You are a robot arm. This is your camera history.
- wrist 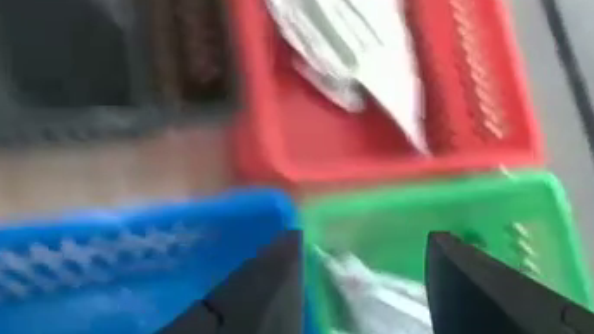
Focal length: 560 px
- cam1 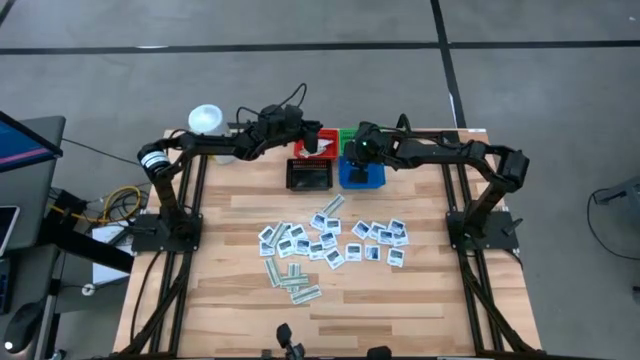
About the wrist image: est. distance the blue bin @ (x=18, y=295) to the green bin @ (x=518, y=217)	17.6 centimeters.
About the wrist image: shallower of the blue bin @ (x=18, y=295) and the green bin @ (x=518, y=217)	The blue bin.
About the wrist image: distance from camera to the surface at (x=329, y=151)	23.4 centimeters.
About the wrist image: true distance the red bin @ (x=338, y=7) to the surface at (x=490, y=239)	11.6 centimeters.
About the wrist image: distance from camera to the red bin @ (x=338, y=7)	23.7 centimeters.
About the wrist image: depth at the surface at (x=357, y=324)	19.5 centimeters.
